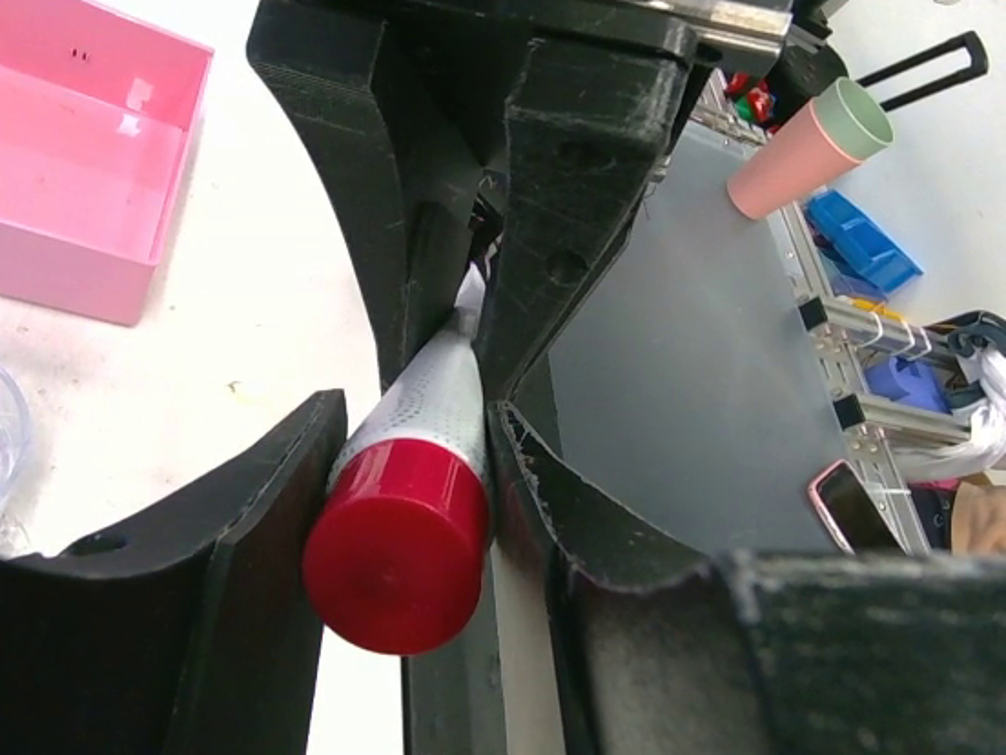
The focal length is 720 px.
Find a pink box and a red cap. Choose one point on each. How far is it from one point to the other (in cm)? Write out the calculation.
Pink box: pixel (30, 113), depth ≈ 44.4 cm
Red cap: pixel (394, 551), depth ≈ 10.3 cm
Offset in the image plane ≈ 30.0 cm
Depth offset = 44.4 − 10.3 = 34.1 cm
Straight-line distance = √(offset in the image plane² + depth offset²) = √(30.0² + 34.1²) = 45.4 cm
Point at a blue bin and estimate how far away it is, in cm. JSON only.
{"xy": [861, 241], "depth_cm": 221.9}
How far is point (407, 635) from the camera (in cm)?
10.7
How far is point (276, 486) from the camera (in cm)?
9.5
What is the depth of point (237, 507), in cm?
8.7
